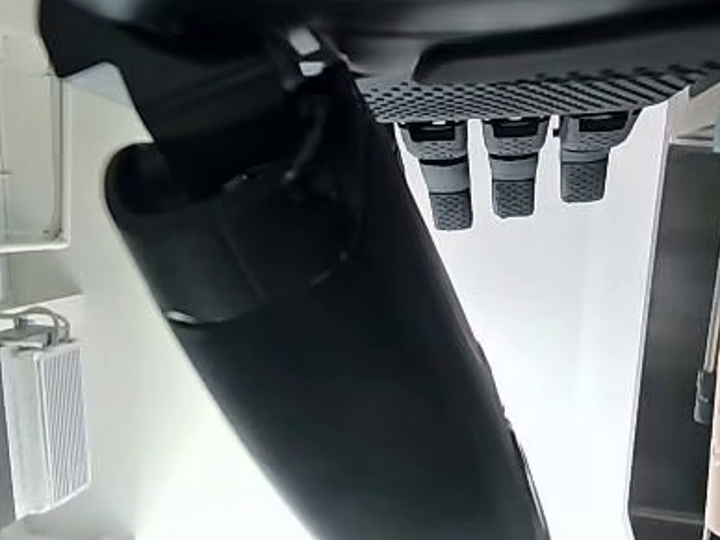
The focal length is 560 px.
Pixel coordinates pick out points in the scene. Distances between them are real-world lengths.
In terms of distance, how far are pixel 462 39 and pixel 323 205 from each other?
22 millimetres

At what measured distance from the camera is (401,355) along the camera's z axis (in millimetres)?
68

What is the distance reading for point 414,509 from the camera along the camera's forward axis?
0.078 m

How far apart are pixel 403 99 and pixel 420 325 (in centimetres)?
3.4

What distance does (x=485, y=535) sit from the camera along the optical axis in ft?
0.271

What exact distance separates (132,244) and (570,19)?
5.1cm

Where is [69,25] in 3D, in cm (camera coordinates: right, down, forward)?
(-2.8, -2.4, 5.9)

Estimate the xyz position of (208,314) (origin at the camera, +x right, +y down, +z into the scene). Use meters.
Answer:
(-0.017, 0.005, 0.066)

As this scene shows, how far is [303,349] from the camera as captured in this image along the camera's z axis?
0.067 m

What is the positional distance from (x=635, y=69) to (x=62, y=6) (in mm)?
61

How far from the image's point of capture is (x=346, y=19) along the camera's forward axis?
0.181 ft

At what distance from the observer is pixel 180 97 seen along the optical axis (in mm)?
59

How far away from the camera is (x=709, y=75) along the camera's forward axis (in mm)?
62

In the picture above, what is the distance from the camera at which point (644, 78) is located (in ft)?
0.214

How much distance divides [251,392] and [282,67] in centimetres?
3.7

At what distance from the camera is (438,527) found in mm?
80

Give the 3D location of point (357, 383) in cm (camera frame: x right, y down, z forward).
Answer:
(0.0, 1.4, 6.8)
